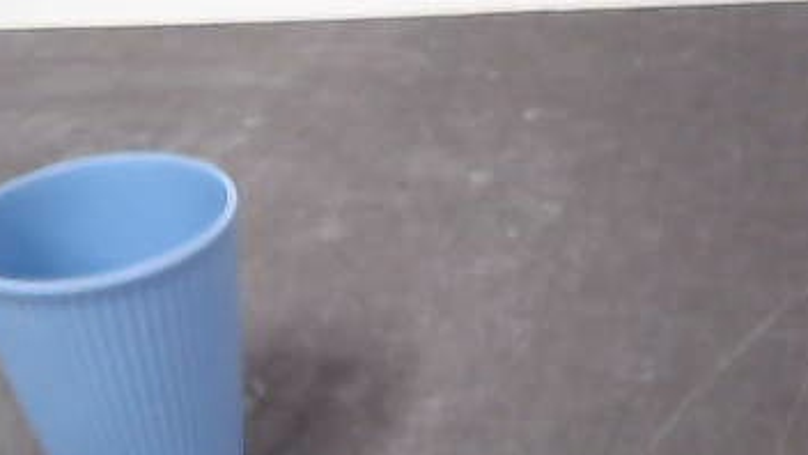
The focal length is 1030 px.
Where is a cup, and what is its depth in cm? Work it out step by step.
Location: (148, 433)
Edges: (18, 402), (237, 290)
Apparent span = sqrt((237 - 18)**2 + (402 - 290)**2) = 246 px
True span ~ 7.0 cm
Depth = focal length * true span / apparent span = 1030 * 7.0 / 246 = 29.3 cm
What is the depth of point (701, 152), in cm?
50.6
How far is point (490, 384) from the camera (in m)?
0.38
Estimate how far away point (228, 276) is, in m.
0.28
